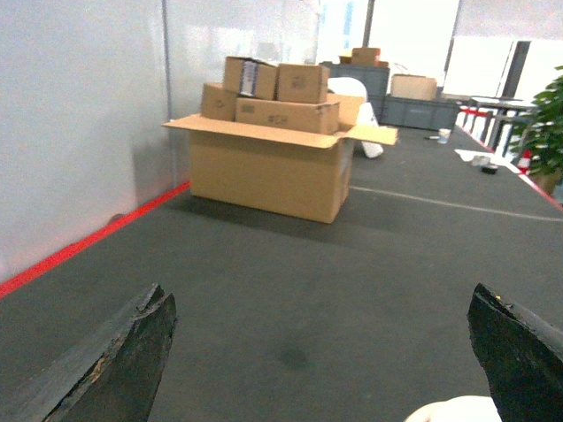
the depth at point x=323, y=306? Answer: From where the picture was taken, point x=323, y=306 is about 67.4cm away.
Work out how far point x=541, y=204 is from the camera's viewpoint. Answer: The range from the camera to point x=541, y=204 is 130.5cm.
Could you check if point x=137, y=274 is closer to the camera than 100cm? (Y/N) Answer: Y
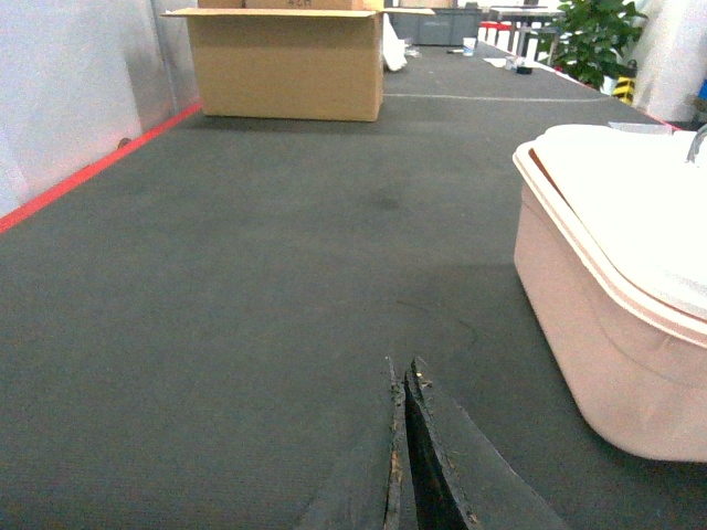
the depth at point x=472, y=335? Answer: From where the picture was taken, point x=472, y=335 is about 43.8cm away.
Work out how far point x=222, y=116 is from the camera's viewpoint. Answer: The range from the camera to point x=222, y=116 is 116.9cm.
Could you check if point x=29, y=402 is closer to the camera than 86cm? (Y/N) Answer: Y
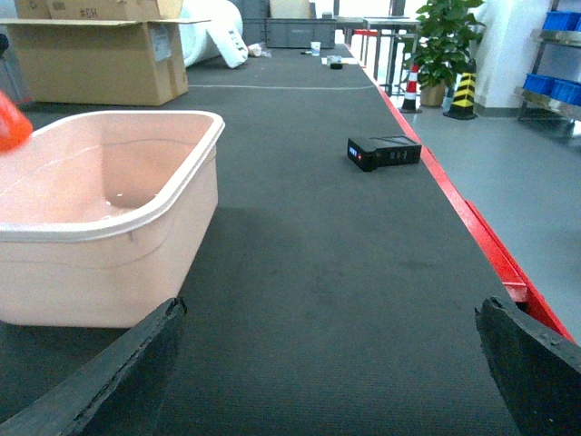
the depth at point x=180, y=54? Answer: From where the picture was taken, point x=180, y=54 is about 133.3cm away.
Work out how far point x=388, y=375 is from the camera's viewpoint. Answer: The range from the camera to point x=388, y=375 is 33.6cm.
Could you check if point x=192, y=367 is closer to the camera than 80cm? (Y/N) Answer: Y
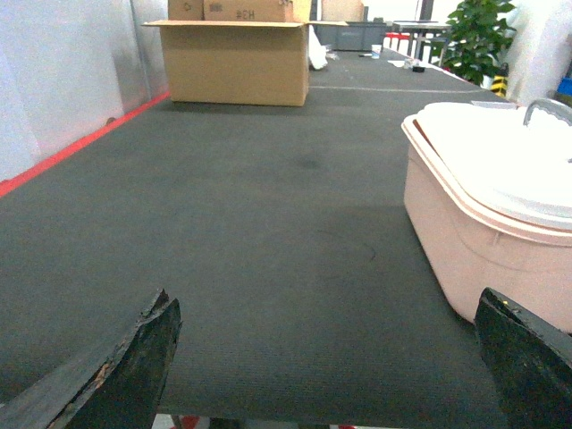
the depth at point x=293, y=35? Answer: From where the picture was taken, point x=293, y=35 is about 108.6cm away.
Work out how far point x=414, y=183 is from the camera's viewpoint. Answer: The range from the camera to point x=414, y=183 is 50.1cm.
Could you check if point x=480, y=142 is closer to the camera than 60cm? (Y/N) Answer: Y
